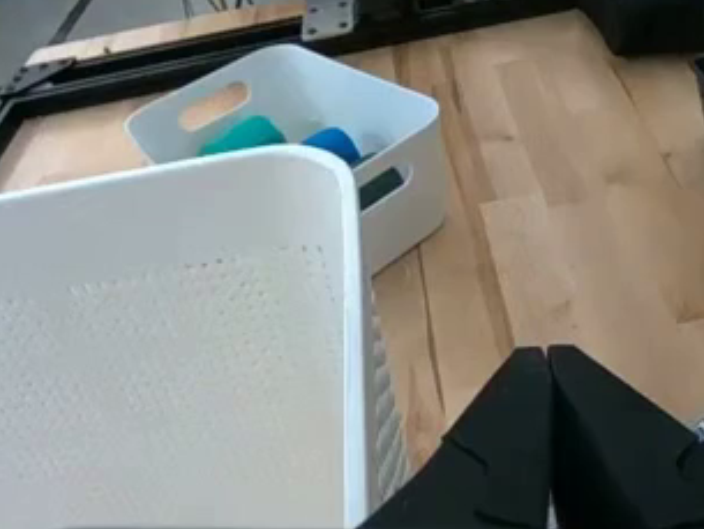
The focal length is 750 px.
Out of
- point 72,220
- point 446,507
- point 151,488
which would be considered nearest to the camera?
point 446,507

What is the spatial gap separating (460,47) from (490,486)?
68.2cm

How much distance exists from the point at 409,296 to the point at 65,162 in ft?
1.311

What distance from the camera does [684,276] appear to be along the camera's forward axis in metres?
0.409

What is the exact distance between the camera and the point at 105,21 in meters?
3.549

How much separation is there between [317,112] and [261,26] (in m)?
0.293

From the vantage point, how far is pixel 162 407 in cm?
22.1

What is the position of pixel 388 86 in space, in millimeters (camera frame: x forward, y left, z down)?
(488, -25, -116)

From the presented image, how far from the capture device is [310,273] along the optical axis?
191mm

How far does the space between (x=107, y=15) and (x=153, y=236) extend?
3771 mm

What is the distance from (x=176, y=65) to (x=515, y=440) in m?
0.768

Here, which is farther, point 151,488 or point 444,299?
point 444,299

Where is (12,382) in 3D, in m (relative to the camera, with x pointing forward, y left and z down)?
(0.215, 0.088, 0.031)

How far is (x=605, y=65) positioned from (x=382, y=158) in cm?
28.9

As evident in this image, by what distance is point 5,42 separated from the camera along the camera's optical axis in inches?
149.47

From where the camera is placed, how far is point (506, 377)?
0.299 feet

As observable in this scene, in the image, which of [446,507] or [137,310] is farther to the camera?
[137,310]

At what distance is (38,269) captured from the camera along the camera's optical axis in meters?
0.195

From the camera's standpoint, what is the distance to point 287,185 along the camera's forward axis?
0.177m

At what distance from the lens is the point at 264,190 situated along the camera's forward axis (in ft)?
0.590

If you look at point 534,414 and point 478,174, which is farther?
point 478,174

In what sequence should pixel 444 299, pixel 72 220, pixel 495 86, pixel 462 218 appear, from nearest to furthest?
pixel 72 220
pixel 444 299
pixel 462 218
pixel 495 86

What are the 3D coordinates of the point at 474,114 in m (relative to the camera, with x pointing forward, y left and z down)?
(0.603, -0.101, -0.123)
